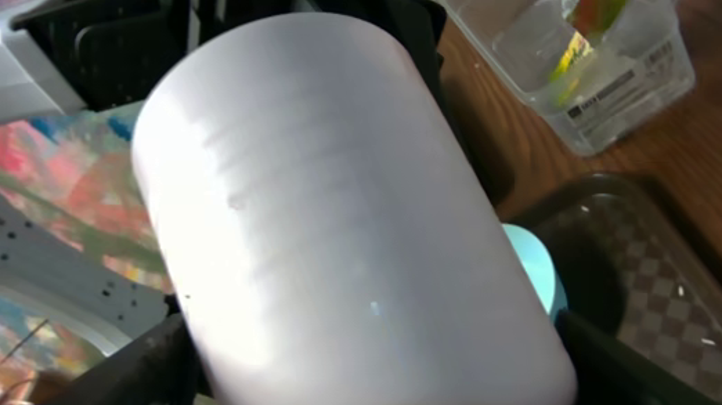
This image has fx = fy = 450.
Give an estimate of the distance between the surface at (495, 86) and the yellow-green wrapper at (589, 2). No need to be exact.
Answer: ~9 inches
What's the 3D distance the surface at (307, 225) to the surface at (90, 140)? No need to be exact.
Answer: About 44 inches apart.
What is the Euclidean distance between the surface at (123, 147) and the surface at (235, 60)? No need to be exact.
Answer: That's roughly 43 inches.
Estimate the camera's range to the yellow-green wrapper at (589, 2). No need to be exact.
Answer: The depth is 13 inches.
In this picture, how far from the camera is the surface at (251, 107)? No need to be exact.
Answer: Maybe 3 inches.
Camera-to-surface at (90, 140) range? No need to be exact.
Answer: Maybe 40 inches.
